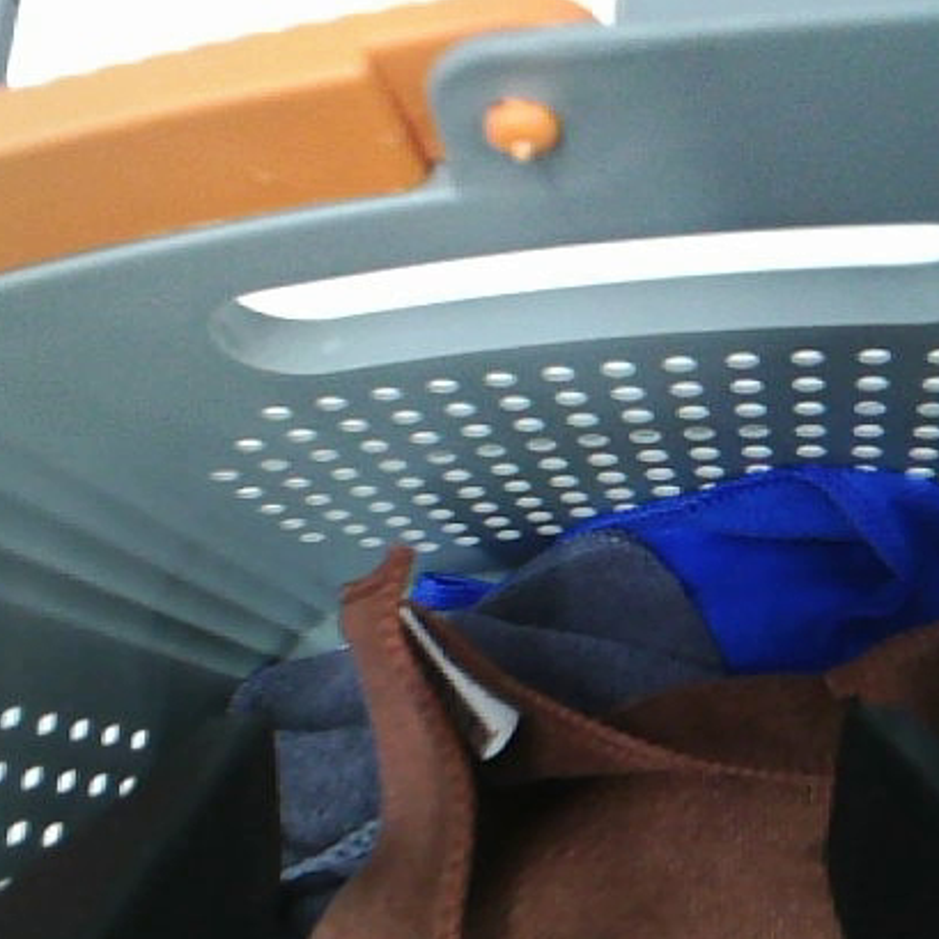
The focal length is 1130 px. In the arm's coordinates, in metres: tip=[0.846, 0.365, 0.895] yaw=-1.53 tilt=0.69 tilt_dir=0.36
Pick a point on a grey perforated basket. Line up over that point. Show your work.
Grey perforated basket: at (788, 159)
Going straight down, the gripper lands at: (655, 811)
Error right in the picture ~ 0.028 m
Error up in the picture ~ 0.075 m
Picture right, in the arm's axes = (cos(yaw), sin(yaw)) = (cos(-1.53), sin(-1.53)) = (0.041, -0.999)
Picture up, in the arm's axes = (-sin(yaw), cos(yaw)) = (0.999, 0.041)
Move = error right * picture right + error up * picture up = 0.028 * (0.041, -0.999) + 0.075 * (0.999, 0.041) = (0.076, -0.025) m
Goal = tip + move = (0.846, 0.365) + (0.076, -0.025) = (0.922, 0.340) m
Distance to move = sqrt(0.076**2 + (-0.025)**2) = 0.080 m
Already lined up (within 0.02 m)? 0.080 >= 0.02, so no
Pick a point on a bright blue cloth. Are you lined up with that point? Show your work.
Bright blue cloth: at (832, 559)
Going straight down, the gripper lands at: (655, 811)
Error right in the picture ~ 0.033 m
Error up in the picture ~ 0.052 m
Picture right, in the arm's axes = (cos(yaw), sin(yaw)) = (cos(-1.53), sin(-1.53)) = (0.041, -0.999)
Picture up, in the arm's axes = (-sin(yaw), cos(yaw)) = (0.999, 0.041)
Move = error right * picture right + error up * picture up = 0.033 * (0.041, -0.999) + 0.052 * (0.999, 0.041) = (0.053, -0.031) m
Goal = tip + move = (0.846, 0.365) + (0.053, -0.031) = (0.899, 0.334) m
Distance to move = sqrt(0.053**2 + (-0.031)**2) = 0.061 m
Lined up (within 0.02 m)? 0.061 >= 0.02, so no
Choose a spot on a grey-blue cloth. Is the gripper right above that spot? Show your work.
Grey-blue cloth: at (317, 786)
Going straight down, the gripper lands at: (655, 811)
Error right in the picture ~ -0.075 m
Error up in the picture ~ 0.005 m
Picture right, in the arm's axes = (cos(yaw), sin(yaw)) = (cos(-1.53), sin(-1.53)) = (0.041, -0.999)
Picture up, in the arm's axes = (-sin(yaw), cos(yaw)) = (0.999, 0.041)
Move = error right * picture right + error up * picture up = -0.075 * (0.041, -0.999) + 0.005 * (0.999, 0.041) = (0.002, 0.075) m
Goal = tip + move = (0.846, 0.365) + (0.002, 0.075) = (0.848, 0.440) m
Distance to move = sqrt(0.002**2 + 0.075**2) = 0.075 m
Lined up (within 0.02 m)? 0.075 >= 0.02, so no
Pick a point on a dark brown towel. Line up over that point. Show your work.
Dark brown towel: at (669, 914)
Going straight down, the gripper lands at: (655, 811)
Error right in the picture ~ 0.002 m
Error up in the picture ~ -0.016 m
Picture right, in the arm's axes = (cos(yaw), sin(yaw)) = (cos(-1.53), sin(-1.53)) = (0.041, -0.999)
Picture up, in the arm's axes = (-sin(yaw), cos(yaw)) = (0.999, 0.041)
Move = error right * picture right + error up * picture up = 0.002 * (0.041, -0.999) + (-0.016) * (0.999, 0.041) = (-0.016, -0.003) m
Goal = tip + move = (0.846, 0.365) + (-0.016, -0.003) = (0.830, 0.362) m
Distance to move = sqrt((-0.016)**2 + (-0.003)**2) = 0.016 m
Already lined up (within 0.02 m)? 0.016 < 0.02, so yes
